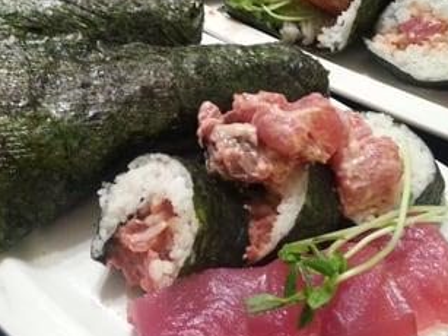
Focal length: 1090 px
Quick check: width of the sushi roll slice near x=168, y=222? roughly 48 mm
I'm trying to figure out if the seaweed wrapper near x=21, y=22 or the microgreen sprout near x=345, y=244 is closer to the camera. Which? the microgreen sprout
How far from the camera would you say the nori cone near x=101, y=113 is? roughly 380 mm
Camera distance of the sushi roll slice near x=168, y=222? roughly 354 mm
